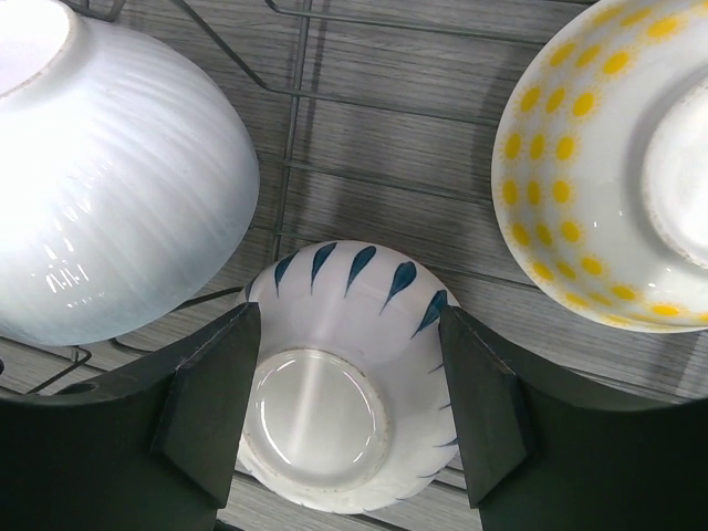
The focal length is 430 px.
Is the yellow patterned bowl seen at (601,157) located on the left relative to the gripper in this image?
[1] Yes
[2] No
[2] No
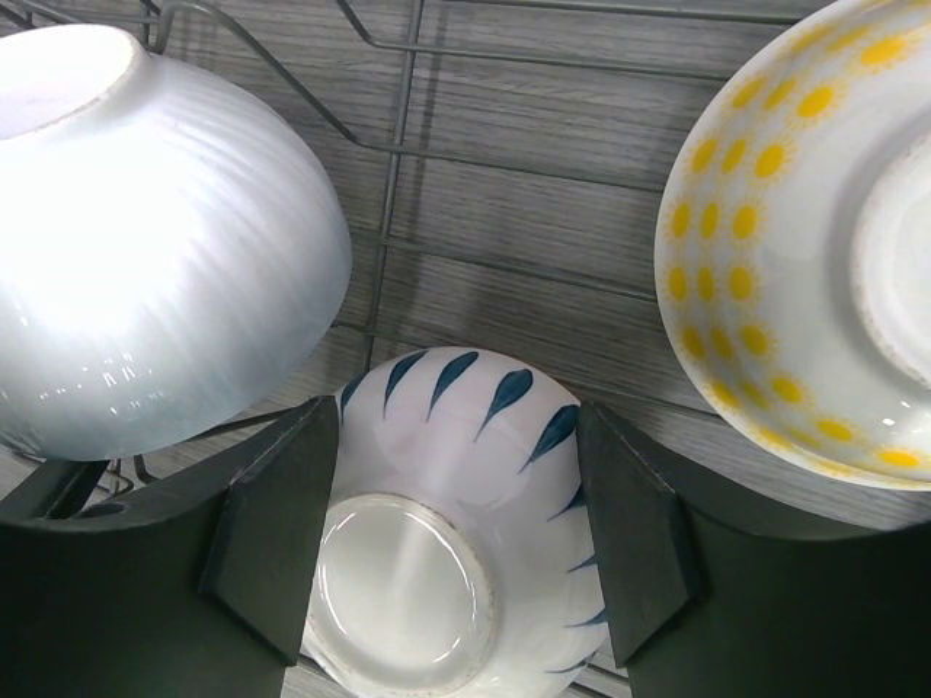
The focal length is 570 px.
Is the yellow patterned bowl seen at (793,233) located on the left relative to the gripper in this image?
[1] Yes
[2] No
[2] No
